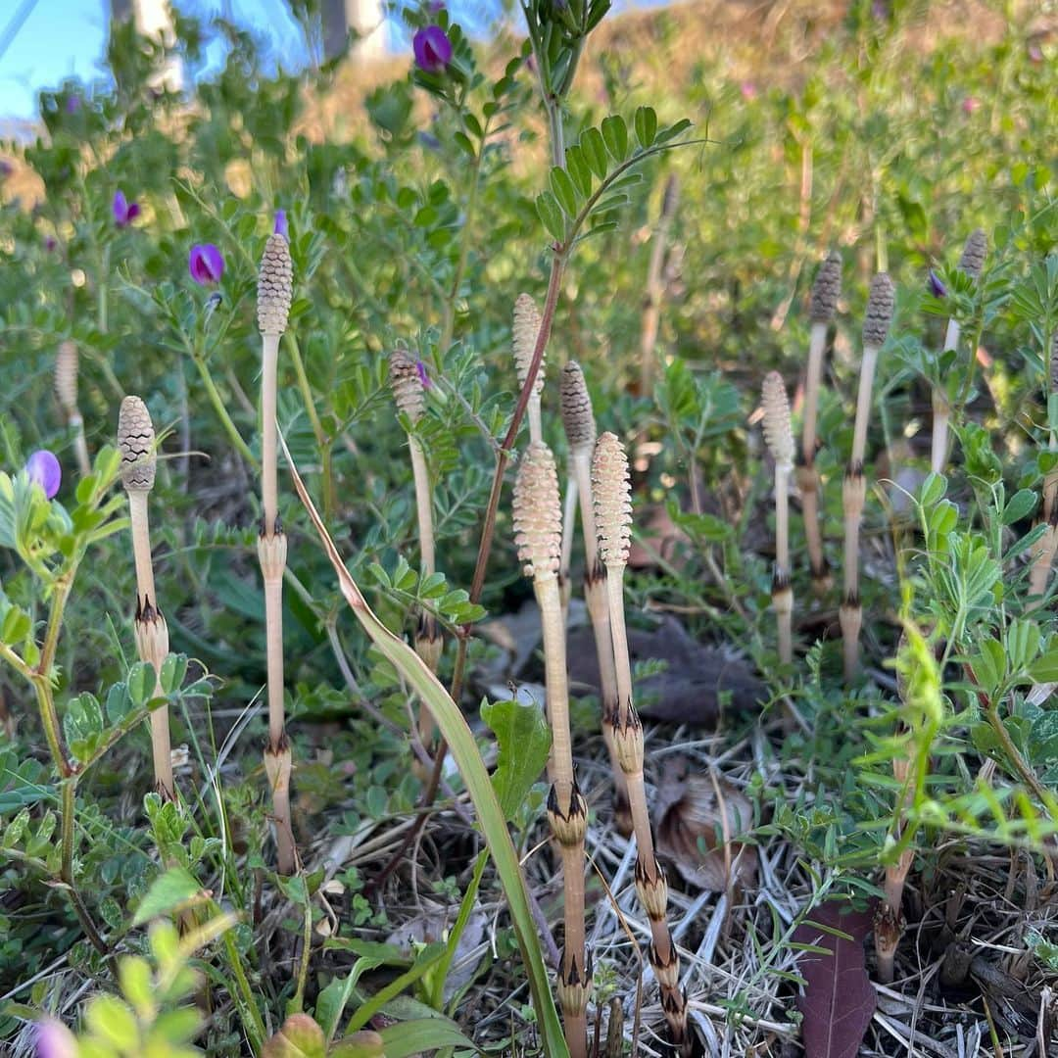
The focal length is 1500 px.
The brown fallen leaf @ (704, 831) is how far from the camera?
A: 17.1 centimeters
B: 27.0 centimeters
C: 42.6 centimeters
C
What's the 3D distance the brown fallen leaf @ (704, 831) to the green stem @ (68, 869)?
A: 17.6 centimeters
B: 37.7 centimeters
A
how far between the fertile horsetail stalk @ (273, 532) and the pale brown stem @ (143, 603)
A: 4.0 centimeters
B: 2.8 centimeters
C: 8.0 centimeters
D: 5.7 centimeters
A
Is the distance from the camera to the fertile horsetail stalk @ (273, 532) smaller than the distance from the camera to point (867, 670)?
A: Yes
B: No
A
